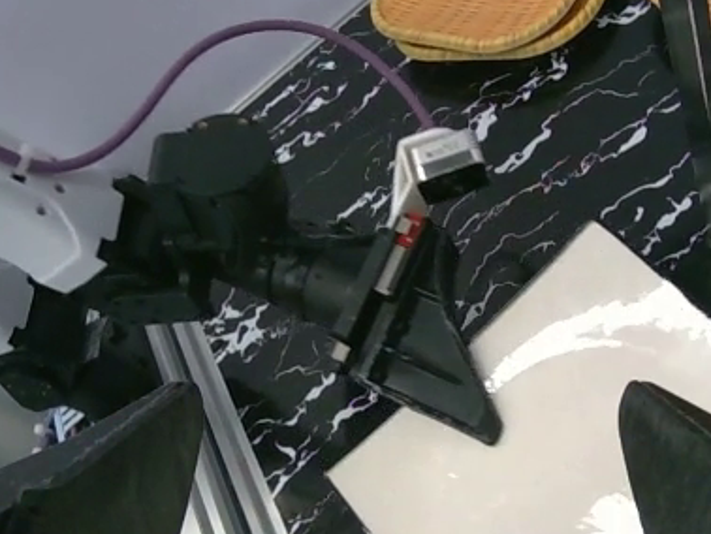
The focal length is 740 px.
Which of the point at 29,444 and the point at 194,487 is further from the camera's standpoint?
the point at 29,444

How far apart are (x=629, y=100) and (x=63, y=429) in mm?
558

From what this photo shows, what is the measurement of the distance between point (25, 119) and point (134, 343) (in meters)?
0.299

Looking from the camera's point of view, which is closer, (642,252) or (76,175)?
(76,175)

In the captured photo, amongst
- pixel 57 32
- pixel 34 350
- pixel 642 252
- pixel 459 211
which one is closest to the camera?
pixel 642 252

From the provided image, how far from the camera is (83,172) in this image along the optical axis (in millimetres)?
406

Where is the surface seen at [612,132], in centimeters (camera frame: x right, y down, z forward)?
(18.8, -9.8, 53.0)

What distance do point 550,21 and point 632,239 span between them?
7.62 inches

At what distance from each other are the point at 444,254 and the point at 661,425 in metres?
0.298

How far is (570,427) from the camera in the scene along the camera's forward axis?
382 mm

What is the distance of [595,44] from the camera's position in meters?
0.580

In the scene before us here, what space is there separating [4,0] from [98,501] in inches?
28.89

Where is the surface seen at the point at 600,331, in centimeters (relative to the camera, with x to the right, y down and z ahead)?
(13.5, 3.6, 39.3)

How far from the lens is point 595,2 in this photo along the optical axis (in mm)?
568

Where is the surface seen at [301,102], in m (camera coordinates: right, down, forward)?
(-0.051, -0.160, 0.735)

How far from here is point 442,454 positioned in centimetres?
40.5

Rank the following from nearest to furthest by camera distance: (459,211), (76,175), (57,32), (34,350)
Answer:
(76,175) → (34,350) → (459,211) → (57,32)

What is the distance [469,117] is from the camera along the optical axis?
611mm

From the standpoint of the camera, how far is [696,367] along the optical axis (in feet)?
1.189

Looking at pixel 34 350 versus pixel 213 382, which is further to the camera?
pixel 213 382

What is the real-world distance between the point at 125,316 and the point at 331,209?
23.4 cm

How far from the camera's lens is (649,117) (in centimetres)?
52.0

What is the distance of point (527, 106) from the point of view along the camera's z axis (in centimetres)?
58.4
